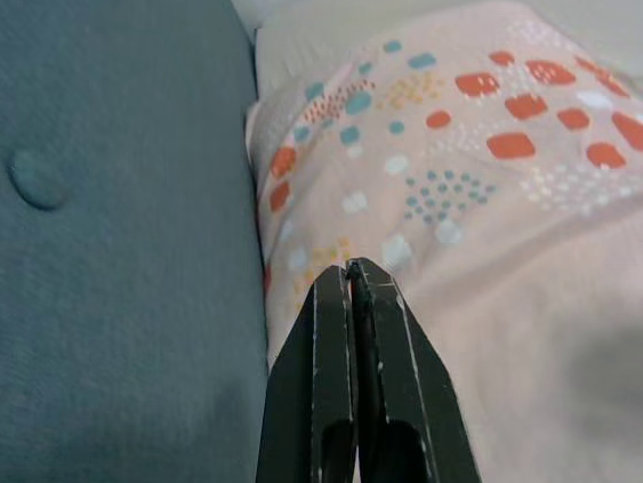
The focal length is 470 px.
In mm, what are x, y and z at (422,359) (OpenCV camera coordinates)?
(16, 19, 75)

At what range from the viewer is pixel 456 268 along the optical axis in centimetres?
28.6

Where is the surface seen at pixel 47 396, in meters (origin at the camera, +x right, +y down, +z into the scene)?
(-0.079, 0.045, 0.135)

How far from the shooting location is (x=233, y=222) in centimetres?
34.8

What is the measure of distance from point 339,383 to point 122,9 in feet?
0.959

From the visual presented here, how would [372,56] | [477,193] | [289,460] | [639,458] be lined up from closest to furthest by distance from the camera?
[289,460] → [639,458] → [477,193] → [372,56]

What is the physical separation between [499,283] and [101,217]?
21.6 cm

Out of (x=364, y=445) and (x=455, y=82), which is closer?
(x=364, y=445)

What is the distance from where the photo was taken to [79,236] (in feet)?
0.562

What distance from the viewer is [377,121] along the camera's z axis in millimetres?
383

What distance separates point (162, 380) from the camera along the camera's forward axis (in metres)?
0.192

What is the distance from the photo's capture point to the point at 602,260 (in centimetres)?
26.8

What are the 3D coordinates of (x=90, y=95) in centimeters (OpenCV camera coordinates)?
(-10.6, -6.7, 21.0)

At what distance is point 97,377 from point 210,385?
80 mm

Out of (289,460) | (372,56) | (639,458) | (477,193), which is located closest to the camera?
(289,460)

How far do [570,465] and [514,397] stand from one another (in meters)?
0.037

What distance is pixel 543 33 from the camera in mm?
438

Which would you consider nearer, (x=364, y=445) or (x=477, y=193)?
(x=364, y=445)

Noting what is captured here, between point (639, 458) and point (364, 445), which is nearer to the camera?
point (364, 445)

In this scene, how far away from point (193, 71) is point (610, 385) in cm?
36.1

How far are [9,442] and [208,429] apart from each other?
0.339ft

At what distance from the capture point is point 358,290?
0.092 metres

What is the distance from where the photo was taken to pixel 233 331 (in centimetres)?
27.9
